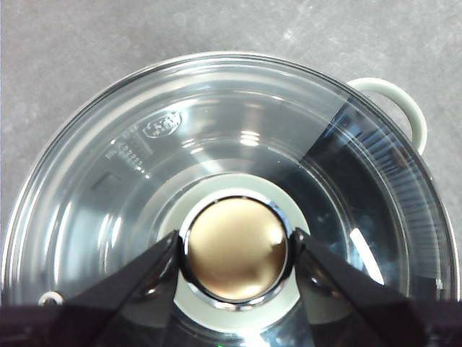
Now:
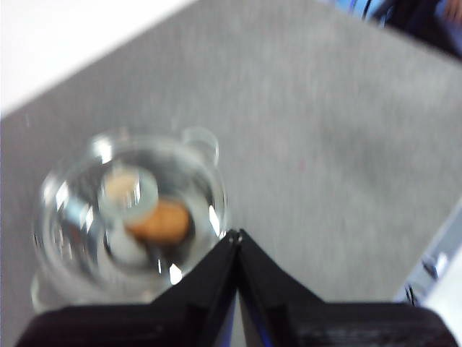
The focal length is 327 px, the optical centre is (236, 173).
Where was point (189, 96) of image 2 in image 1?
out of view
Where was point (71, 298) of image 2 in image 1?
hidden
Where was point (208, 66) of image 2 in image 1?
out of view
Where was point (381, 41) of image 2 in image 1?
out of view
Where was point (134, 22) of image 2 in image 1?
out of view
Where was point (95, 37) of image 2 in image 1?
out of view
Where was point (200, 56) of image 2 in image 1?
out of view
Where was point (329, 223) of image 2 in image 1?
out of view
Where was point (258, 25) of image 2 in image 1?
out of view
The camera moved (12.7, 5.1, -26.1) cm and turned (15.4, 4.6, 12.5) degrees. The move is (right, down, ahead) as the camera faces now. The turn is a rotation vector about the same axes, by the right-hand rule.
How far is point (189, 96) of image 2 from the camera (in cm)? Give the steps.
Same point in image 1: out of view, so can't triangulate
Depth ≈ 69.1 cm
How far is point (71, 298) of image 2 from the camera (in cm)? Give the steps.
Same point in image 1: hidden, so can't triangulate
Depth ≈ 49.8 cm
